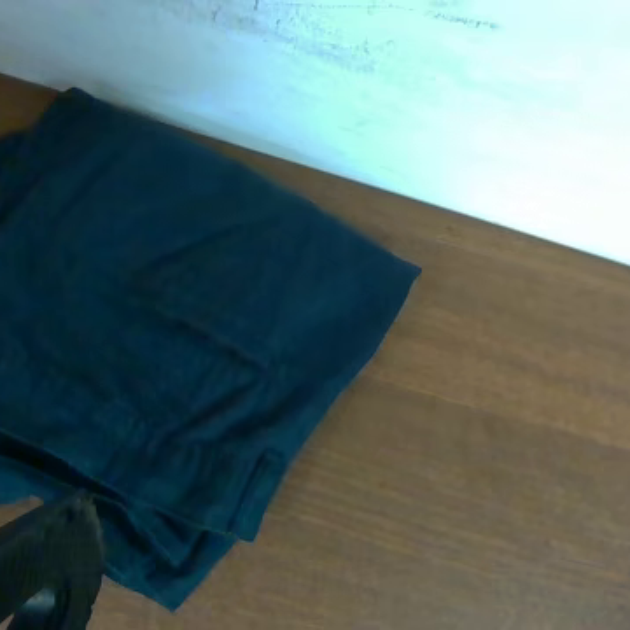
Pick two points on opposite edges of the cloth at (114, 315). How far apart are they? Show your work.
True span ≈ 24.7 cm
Endpoints: (12, 501), (207, 149)
Span in the image = √((207 − 12)² + (501 − 149)²) = 402 px
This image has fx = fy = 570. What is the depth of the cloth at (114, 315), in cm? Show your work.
Depth = focal length × true span / span in the image = 570 × 24.7 / 402 = 35.0 cm
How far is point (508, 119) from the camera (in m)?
0.347
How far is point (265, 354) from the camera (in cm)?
34.7
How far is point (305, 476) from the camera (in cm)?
36.7
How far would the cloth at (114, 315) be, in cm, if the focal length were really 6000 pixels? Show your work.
Depth = focal length × true span / span in the image = 6000 × 24.7 / 402 = 368.7 cm
